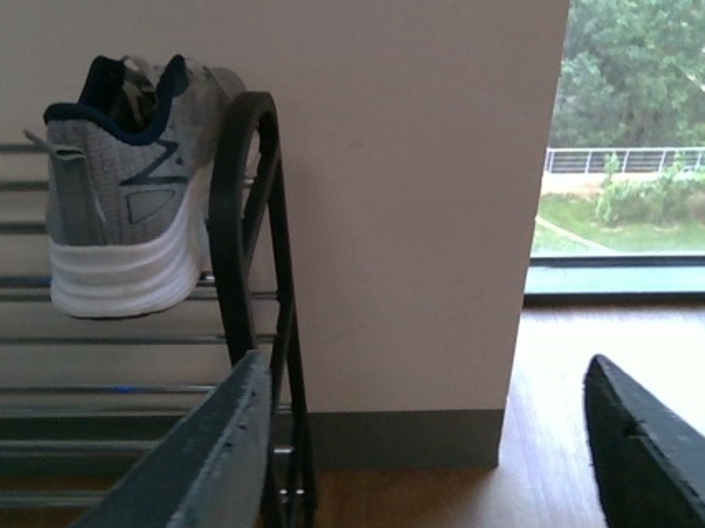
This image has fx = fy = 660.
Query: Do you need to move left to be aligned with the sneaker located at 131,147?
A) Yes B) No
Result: A)
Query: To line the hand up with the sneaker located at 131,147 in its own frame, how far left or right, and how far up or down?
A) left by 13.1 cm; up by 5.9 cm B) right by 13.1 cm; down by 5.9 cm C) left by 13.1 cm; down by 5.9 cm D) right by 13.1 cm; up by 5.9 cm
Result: C)
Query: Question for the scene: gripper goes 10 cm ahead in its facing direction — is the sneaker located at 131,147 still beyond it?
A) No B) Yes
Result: B)
